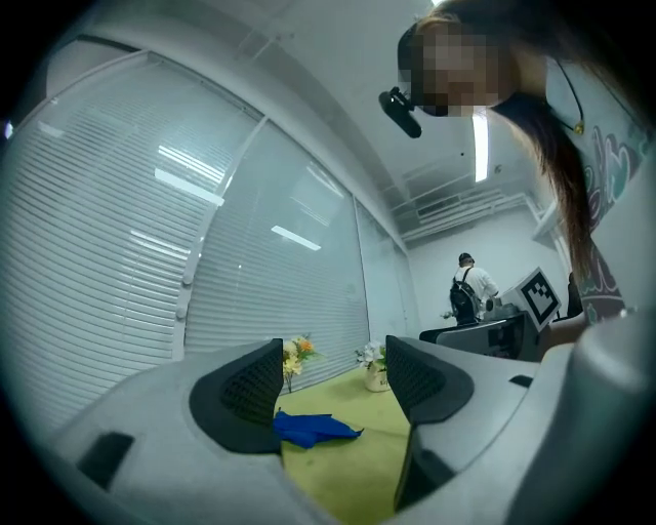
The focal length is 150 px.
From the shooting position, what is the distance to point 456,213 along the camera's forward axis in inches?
91.17

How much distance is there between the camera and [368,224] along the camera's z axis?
168.9 centimetres

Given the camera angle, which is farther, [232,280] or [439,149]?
[439,149]

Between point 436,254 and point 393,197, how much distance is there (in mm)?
1444

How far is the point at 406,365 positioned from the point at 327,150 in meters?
1.80

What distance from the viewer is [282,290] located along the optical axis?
2.077 ft

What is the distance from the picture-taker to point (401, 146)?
183.6 centimetres

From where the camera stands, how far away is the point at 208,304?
0.40 meters

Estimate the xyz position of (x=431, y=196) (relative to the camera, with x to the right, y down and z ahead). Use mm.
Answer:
(1885, -1277, 2538)

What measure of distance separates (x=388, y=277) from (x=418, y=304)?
150.7cm

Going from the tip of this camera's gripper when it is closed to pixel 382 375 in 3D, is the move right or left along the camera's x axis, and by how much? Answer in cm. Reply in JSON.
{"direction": "right", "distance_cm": 18.2}

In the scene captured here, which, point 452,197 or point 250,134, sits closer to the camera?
point 250,134

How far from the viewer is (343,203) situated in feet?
4.41

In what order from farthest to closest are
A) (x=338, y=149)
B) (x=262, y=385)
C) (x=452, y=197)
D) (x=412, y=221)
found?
1. (x=412, y=221)
2. (x=452, y=197)
3. (x=338, y=149)
4. (x=262, y=385)

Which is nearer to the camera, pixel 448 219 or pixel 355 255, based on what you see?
pixel 355 255

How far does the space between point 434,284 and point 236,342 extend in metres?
3.17

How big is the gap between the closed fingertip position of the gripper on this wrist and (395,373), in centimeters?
4.6

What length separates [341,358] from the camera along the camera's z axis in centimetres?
78.3

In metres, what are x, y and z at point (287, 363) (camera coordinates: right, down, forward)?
(-0.154, 0.347, 0.469)

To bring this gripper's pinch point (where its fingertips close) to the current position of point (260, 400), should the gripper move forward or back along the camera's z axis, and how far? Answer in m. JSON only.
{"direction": "back", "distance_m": 0.054}

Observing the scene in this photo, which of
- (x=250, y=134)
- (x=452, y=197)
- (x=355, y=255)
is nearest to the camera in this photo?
(x=250, y=134)

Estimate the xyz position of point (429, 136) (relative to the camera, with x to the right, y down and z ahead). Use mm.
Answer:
(1402, -1815, 1634)

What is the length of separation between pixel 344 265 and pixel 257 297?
0.65m

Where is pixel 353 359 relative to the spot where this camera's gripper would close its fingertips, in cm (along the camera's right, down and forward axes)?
(11.9, 53.4, 74.1)

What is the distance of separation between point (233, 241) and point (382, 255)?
1.57 meters

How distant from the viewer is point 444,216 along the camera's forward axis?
2.45m

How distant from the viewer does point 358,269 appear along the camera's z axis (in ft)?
3.92
